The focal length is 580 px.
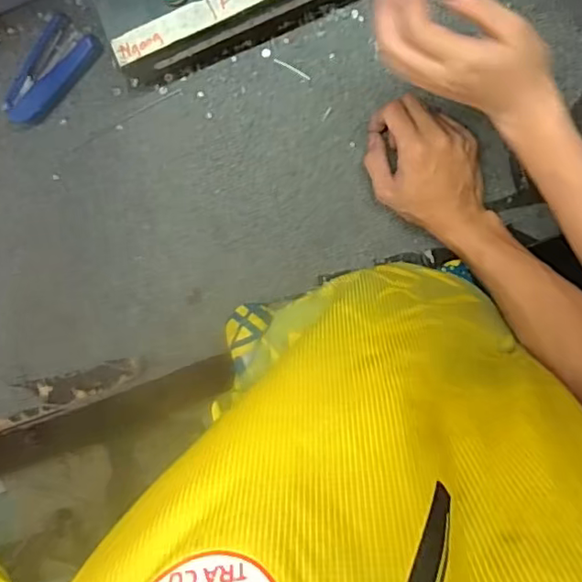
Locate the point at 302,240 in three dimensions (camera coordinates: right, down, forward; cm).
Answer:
(1.1, -5.4, 59.2)

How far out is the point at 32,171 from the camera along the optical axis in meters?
0.578

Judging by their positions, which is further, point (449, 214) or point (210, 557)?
point (449, 214)

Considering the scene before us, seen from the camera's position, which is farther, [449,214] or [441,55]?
[449,214]

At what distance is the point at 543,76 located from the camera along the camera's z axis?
42.3cm

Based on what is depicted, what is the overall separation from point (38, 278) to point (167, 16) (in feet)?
0.998

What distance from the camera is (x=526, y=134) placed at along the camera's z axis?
45.2 cm

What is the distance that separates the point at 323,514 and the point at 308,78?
428 mm

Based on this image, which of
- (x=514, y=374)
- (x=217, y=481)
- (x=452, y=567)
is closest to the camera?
(x=452, y=567)

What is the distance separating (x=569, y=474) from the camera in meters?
0.286

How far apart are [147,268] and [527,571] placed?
0.453 metres

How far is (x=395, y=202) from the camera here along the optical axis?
1.783ft

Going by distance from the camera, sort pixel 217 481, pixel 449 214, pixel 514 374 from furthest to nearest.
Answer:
pixel 449 214 → pixel 514 374 → pixel 217 481

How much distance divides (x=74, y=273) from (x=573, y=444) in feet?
1.576

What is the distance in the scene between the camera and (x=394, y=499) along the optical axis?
259 mm

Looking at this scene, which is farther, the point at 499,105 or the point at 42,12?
the point at 42,12

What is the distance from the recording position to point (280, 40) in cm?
54.7

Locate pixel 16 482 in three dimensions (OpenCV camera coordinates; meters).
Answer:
(-0.771, 0.527, 1.648)

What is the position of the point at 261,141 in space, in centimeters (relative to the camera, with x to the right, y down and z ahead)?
(-3.0, -15.2, 57.1)

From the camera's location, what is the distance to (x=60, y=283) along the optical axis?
60.5cm

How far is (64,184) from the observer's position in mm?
580

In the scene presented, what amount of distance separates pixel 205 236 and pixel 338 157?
159 millimetres

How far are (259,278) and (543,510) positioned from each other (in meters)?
0.389
